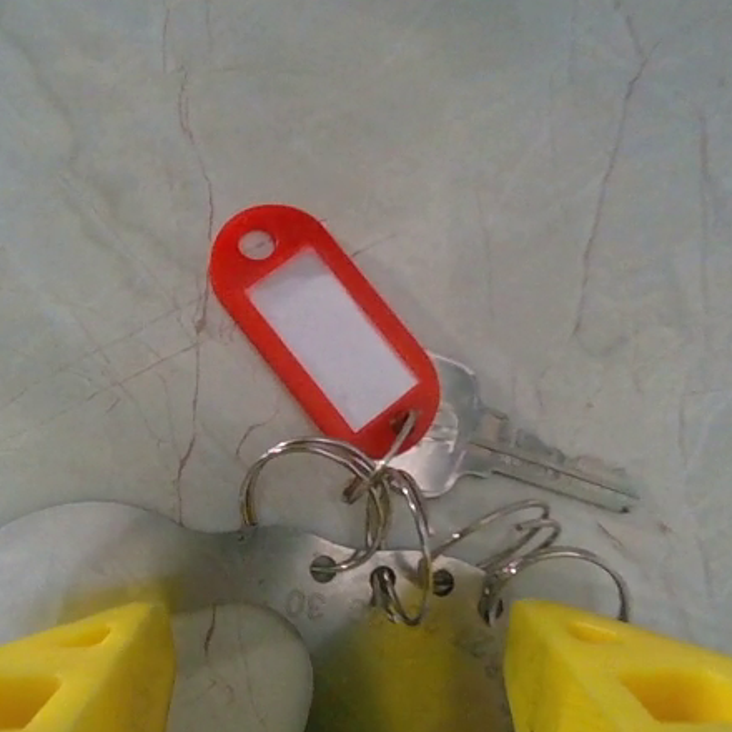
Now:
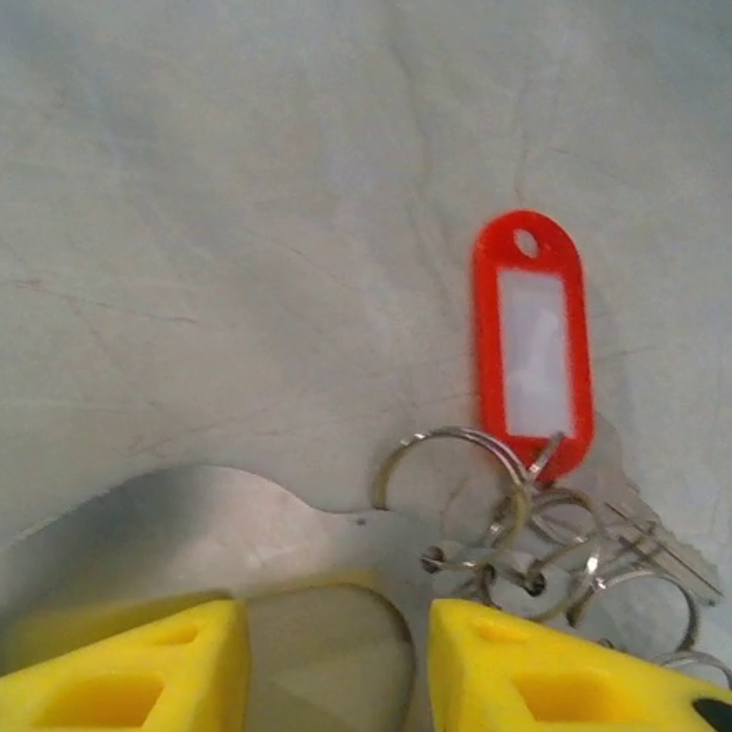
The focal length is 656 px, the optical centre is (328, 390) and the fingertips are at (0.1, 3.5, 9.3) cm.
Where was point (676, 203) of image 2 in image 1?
[385, 74]
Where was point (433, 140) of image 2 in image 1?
[73, 111]
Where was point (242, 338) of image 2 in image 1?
out of view
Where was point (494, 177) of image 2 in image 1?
[154, 124]
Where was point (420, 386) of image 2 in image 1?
[119, 363]
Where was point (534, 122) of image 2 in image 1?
[187, 49]
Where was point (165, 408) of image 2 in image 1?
out of view
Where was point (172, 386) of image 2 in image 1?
out of view
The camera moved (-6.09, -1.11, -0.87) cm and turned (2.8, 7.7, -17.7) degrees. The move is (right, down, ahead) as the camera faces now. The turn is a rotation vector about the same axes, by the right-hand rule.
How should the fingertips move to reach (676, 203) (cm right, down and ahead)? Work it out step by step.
Same point in image 1: (385, 74)
Lens distortion: small
With the camera's turn undone = (385, 74) rotated by (-2.8, -7.7, 17.7) degrees = (383, 133)
Shift in x = 383 − 676 = -293 px
Pixels from centre = 383 − 328 = 55 px
Depth = (focal length × move right − pixels from centre × move ahead) / shift = (656 × (-6.09) − 55 × (-0.87)) / (-293) = (-3995.04 − (-47.85)) / (-293) = -3947.19 / (-293) = 13.5 cm
Right of the camera = (x − centre x) × depth / focal length = (676 − 328) × 13.5 / 656 = 7.2 cm
Down from the camera = (y − centre y) × depth / focal length = (203 − 390) × 13.5 / 656 = -3.8 cm
Offset = (right, down, depth) − fingertips = (7.2, -3.8, 13.5) − (0.1, 3.5, 9.3) = (7.1, -7.3, 4.2) cm
Would closing now pinch that exact spot? no
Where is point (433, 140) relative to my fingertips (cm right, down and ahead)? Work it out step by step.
Same point in image 1: (73, 111)
Lens distortion: small
With the camera's turn undone = (73, 111) rotated by (-2.8, -7.7, 17.7) degrees = (72, 55)
Shift in x = 72 − 433 = -361 px
Pixels from centre = 72 − 328 = -256 px
Depth = (focal length × move right − pixels from centre × move ahead) / shift = (656 × (-6.09) − (-256) × (-0.87)) / (-361) = (-3995.04 − 222.72) / (-361) = -4217.76 / (-361) = 11.7 cm
Right of the camera = (x − centre x) × depth / focal length = (433 − 328) × 11.7 / 656 = 1.9 cm
Down from the camera = (y − centre y) × depth / focal length = (140 − 390) × 11.7 / 656 = -4.5 cm
Offset = (right, down, depth) − fingertips = (1.9, -4.5, 11.7) − (0.1, 3.5, 9.3) = (1.8, -8.0, 2.4) cm
Would closing now pinch that exact spot? no
